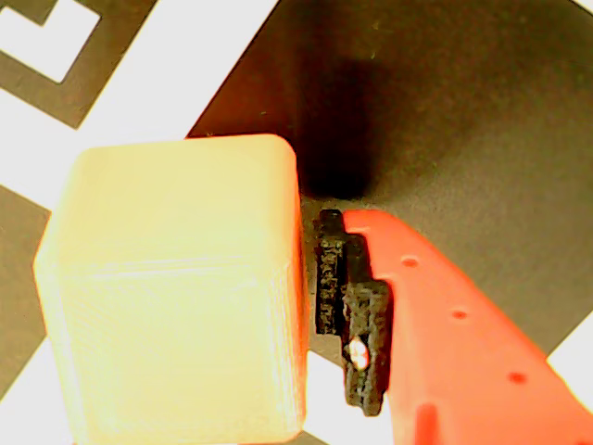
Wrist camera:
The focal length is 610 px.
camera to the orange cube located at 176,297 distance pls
102 millimetres.
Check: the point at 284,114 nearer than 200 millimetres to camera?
Yes.
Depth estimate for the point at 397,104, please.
143 millimetres.
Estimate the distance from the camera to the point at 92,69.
135 millimetres.
